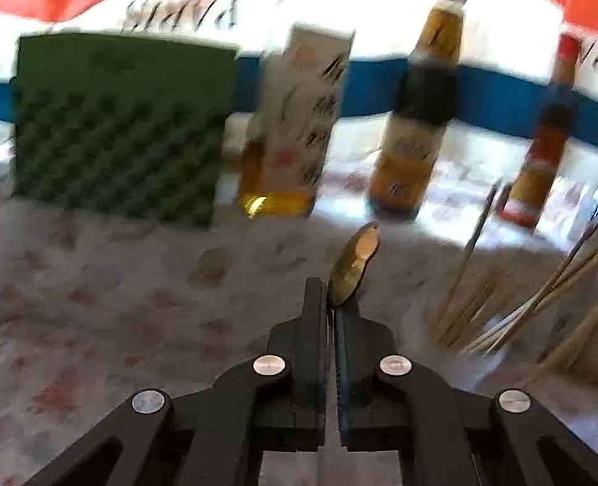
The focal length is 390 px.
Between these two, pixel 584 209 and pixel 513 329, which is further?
pixel 584 209

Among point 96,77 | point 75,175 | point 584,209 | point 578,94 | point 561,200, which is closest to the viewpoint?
point 96,77

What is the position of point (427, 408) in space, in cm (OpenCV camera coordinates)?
(2.4, 3.3, 6.8)

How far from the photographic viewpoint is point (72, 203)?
265 millimetres

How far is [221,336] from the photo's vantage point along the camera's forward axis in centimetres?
36.6

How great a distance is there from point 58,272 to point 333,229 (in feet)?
0.840

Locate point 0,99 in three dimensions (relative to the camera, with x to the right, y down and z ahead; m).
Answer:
(-0.287, -0.121, 0.267)

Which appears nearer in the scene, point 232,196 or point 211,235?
point 211,235

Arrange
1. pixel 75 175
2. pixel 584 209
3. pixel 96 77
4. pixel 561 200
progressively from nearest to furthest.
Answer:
pixel 96 77 < pixel 75 175 < pixel 584 209 < pixel 561 200

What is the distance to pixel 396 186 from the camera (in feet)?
1.207

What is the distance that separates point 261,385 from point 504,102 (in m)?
0.340

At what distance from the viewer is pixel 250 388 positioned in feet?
0.247

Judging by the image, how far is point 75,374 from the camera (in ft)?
0.966

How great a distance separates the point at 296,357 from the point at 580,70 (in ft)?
1.581

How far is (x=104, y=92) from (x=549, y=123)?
0.460 m

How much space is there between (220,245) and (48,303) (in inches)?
7.52

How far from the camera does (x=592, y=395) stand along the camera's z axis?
375mm

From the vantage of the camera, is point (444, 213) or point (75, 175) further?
point (444, 213)

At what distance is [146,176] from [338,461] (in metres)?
0.268

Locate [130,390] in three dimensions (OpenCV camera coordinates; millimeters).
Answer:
(-148, 134, 302)

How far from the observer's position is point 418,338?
0.299 meters

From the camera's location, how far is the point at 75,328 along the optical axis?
342mm

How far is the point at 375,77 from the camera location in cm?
34.0
